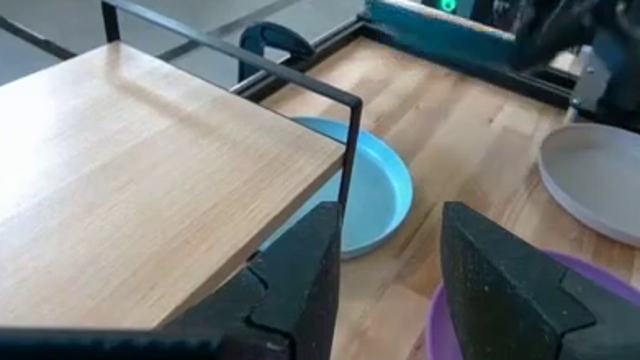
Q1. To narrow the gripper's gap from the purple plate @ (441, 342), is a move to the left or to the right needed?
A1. right

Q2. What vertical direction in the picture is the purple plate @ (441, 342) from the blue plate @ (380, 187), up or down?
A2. down

